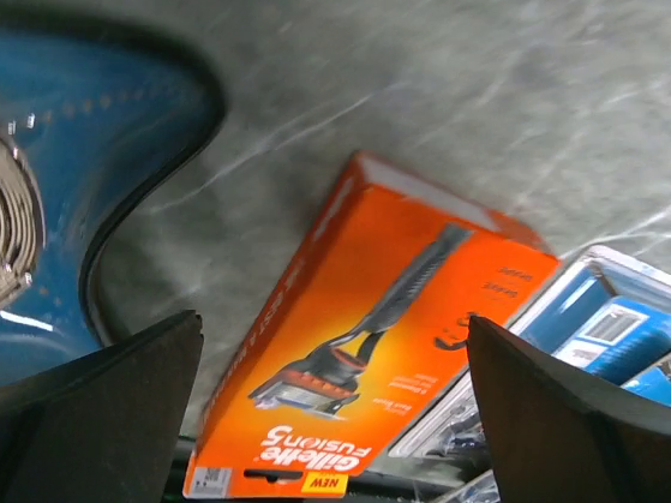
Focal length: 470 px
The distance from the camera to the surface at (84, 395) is 0.085m.
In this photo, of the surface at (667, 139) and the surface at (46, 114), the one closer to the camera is the surface at (46, 114).
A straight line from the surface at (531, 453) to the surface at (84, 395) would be 0.087m long.
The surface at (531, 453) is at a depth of 0.092m.
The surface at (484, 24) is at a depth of 0.149m.
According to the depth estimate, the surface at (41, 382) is 0.089m from the camera.
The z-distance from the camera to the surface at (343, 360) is 0.207m.
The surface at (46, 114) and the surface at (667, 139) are 0.231m apart.
